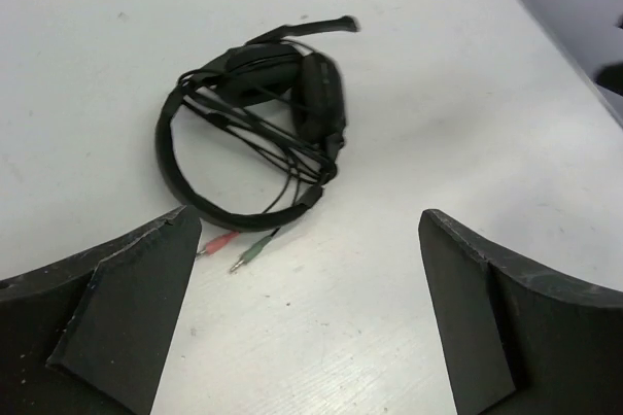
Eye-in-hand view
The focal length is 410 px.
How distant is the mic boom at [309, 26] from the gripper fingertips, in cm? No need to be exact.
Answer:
38 cm
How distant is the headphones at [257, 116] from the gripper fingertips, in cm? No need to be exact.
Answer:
27 cm
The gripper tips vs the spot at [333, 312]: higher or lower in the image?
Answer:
higher
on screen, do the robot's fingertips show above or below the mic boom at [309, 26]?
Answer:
below
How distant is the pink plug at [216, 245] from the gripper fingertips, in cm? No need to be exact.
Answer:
23 cm
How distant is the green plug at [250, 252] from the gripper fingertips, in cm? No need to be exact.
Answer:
23 cm
